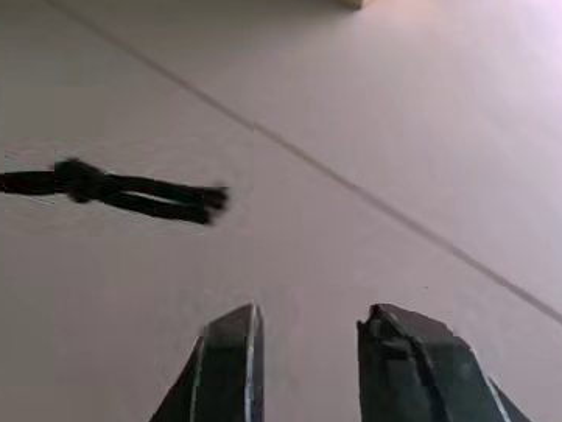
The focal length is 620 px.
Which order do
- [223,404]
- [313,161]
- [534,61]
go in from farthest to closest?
1. [534,61]
2. [313,161]
3. [223,404]

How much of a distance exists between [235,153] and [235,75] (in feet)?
0.17

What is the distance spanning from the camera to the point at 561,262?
25.0cm

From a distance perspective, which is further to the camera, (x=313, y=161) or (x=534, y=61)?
(x=534, y=61)

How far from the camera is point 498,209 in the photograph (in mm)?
262

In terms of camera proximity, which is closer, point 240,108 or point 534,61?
point 240,108

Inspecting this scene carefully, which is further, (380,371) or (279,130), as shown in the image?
(279,130)

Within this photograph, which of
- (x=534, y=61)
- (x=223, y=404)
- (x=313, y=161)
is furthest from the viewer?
(x=534, y=61)

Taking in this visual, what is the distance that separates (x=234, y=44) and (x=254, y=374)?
0.773 feet

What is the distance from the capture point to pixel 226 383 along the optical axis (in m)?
0.07

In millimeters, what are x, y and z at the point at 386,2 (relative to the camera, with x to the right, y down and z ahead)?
(59, -116, 358)

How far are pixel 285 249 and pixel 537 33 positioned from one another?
26.3cm

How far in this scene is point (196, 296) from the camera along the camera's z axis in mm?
183

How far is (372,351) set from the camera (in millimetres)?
82

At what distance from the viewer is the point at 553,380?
207 mm

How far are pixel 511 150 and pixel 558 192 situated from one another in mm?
29

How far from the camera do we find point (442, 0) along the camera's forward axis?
37.9 cm

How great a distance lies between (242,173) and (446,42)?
0.17 m

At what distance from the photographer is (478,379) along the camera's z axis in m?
0.07

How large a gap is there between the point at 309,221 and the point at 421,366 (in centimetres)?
15.2

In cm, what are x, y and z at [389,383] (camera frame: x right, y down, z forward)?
(1.3, 2.1, 7.2)

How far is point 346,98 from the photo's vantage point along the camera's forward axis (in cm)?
28.5

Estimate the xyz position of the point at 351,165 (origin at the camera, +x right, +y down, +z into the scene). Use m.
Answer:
(0.028, -0.018, 0.253)
